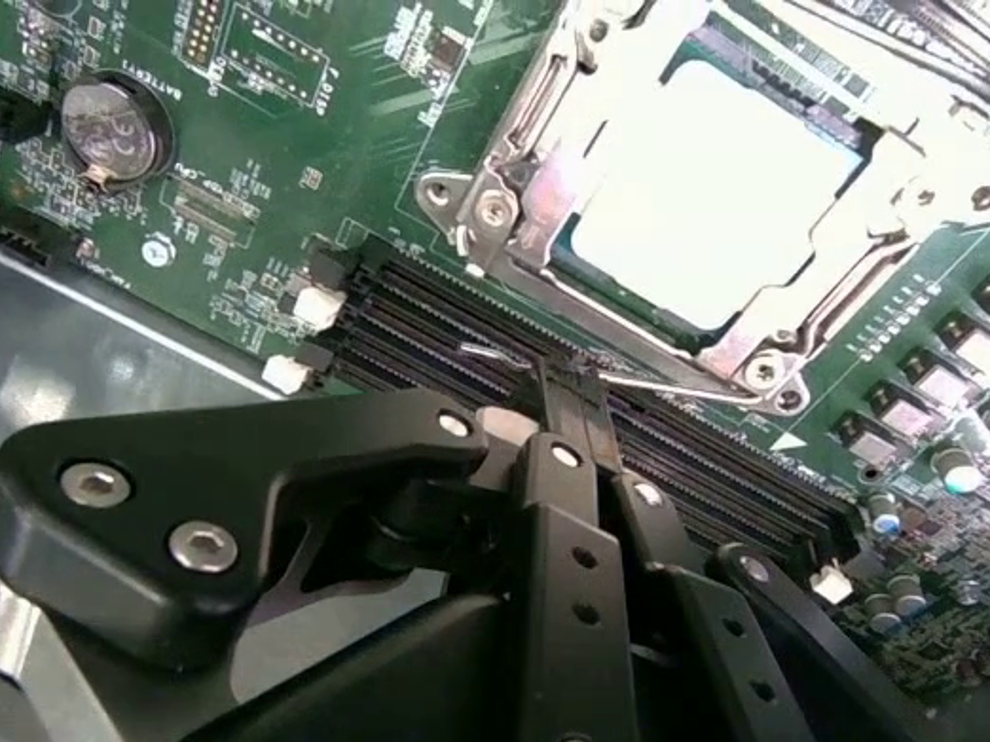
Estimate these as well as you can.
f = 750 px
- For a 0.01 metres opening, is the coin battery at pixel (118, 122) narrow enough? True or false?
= false
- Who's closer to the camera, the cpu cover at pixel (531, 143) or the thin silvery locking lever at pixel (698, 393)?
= cpu cover
